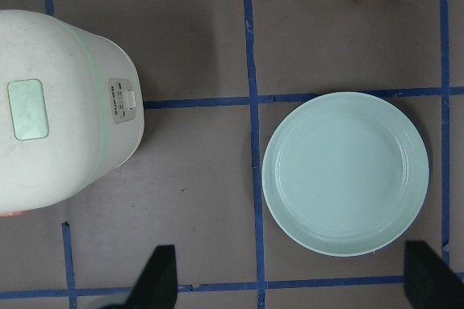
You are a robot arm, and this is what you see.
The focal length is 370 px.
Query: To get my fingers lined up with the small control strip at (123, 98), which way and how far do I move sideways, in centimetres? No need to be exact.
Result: My estimate is 15 centimetres left.
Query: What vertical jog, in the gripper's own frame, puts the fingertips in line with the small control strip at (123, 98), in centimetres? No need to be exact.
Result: Move 6 centimetres up.
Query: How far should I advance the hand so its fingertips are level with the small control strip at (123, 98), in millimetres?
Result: Roughly 214 millimetres ahead of the tips.
